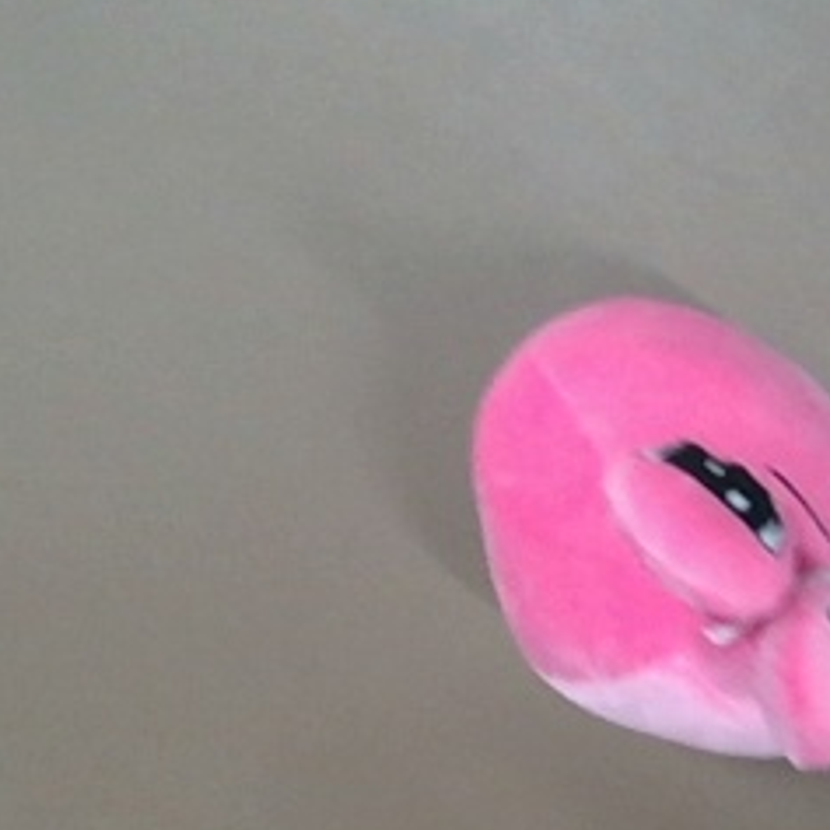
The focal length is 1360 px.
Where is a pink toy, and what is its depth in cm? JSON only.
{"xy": [702, 576], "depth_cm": 39.3}
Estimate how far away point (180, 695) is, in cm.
62.7
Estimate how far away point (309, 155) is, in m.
0.56
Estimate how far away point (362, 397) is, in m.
0.58
